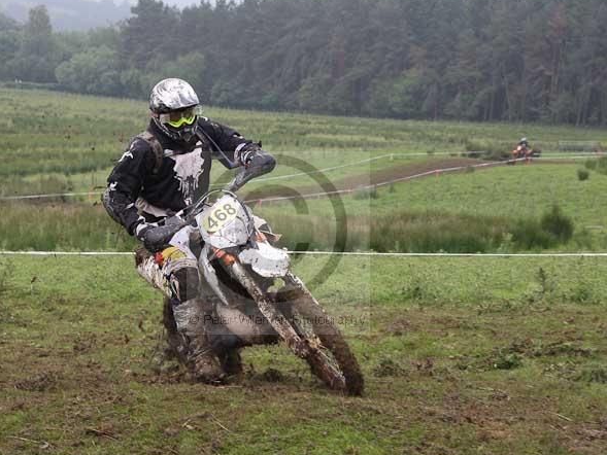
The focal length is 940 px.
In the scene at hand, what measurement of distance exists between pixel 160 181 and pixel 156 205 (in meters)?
0.23

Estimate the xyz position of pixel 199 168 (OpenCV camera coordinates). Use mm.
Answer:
(-1006, -572, 9065)

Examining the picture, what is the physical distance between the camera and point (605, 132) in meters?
78.5

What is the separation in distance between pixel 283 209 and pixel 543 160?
75.6 ft

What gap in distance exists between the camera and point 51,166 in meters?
37.8

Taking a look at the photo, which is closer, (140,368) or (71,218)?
(140,368)

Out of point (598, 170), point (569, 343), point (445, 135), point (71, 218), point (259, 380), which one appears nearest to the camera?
point (259, 380)

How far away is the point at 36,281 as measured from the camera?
557 inches

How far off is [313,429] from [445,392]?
1822 millimetres

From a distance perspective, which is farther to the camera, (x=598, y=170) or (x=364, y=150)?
(x=364, y=150)

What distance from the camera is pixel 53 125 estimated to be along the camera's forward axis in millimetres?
67797

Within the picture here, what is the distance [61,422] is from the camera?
21.8 ft

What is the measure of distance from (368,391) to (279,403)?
1006 millimetres

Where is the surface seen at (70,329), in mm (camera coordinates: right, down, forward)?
(-2777, 1222, 11121)

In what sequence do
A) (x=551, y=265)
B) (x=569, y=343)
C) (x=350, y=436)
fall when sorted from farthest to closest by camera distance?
1. (x=551, y=265)
2. (x=569, y=343)
3. (x=350, y=436)

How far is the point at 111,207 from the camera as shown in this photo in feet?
28.0

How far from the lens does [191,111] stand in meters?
8.65

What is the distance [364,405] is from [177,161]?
3.15 metres

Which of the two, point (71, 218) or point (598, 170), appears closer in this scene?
point (71, 218)

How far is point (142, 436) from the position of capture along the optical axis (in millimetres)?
6414

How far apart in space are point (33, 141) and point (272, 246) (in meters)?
45.6

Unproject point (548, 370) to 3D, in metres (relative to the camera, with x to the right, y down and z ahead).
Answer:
(2.30, 1.34, 8.88)

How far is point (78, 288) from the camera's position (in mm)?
13669
